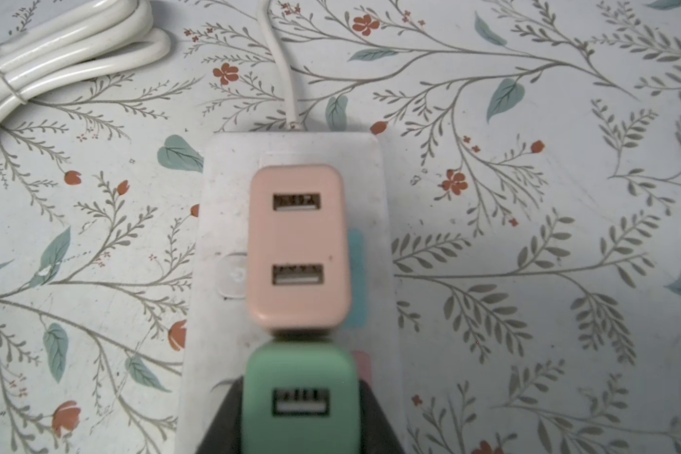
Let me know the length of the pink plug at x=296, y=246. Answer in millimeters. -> 40
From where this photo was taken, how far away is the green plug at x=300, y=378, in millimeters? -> 73
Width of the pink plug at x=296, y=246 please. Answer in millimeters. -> 25
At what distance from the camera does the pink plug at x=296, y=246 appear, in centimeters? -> 8.2
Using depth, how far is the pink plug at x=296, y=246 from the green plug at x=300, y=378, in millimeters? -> 28
